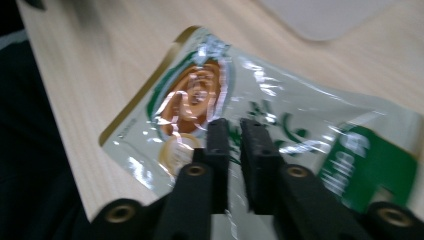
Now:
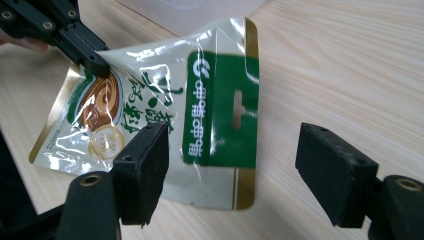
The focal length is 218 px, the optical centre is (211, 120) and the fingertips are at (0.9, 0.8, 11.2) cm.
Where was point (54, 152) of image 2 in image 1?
[124, 144]
